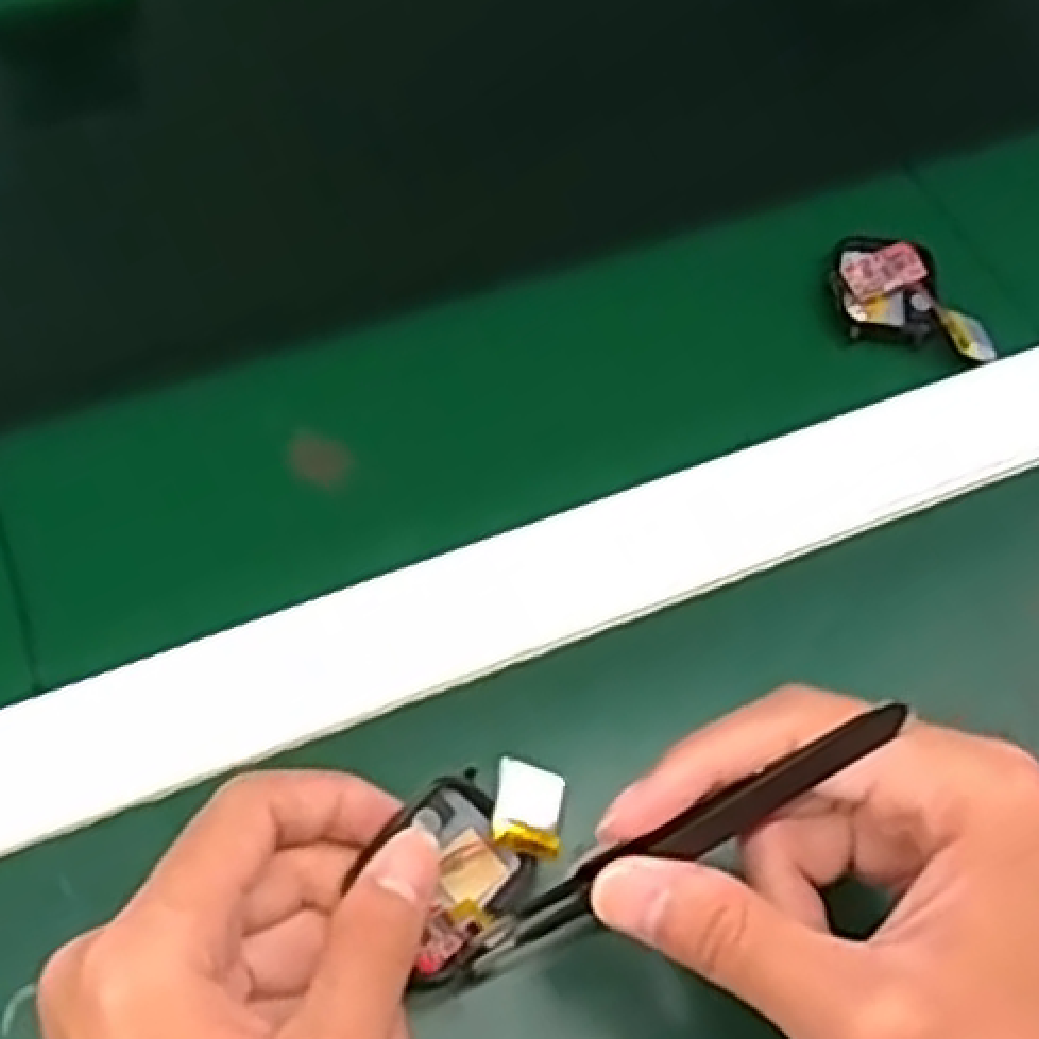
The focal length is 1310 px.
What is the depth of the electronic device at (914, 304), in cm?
47.5
